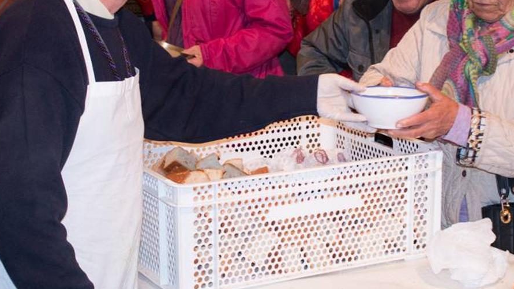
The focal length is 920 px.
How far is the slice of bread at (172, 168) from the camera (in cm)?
207.4
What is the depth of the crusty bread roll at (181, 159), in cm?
212.7
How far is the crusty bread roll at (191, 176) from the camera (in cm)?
196.5
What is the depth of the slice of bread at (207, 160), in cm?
216.4
